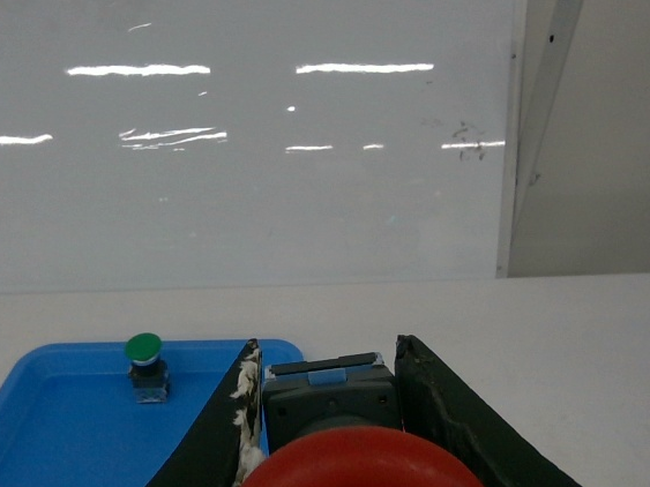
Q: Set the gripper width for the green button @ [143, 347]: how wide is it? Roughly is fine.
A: Around 4 cm
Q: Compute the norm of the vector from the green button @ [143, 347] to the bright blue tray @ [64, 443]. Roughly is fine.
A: Around 12 cm
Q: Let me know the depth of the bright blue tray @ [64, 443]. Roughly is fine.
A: Around 47 cm
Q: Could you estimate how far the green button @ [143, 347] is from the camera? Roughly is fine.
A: Around 48 cm
